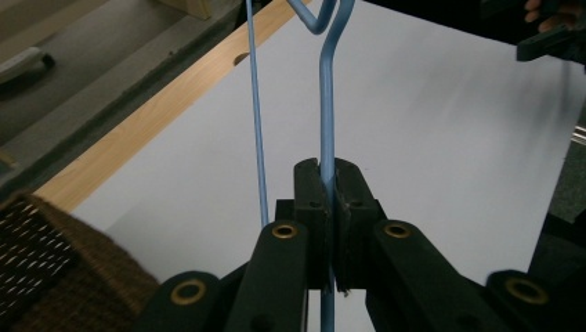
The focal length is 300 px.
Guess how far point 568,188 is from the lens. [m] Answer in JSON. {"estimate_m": 1.035}
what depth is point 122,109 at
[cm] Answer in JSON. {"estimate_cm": 141.6}
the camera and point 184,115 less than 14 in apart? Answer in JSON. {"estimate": false}
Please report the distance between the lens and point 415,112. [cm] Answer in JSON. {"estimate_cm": 44.7}
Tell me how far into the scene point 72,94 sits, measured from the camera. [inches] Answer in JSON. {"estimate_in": 55.1}
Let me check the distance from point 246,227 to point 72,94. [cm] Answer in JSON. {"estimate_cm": 148.1}
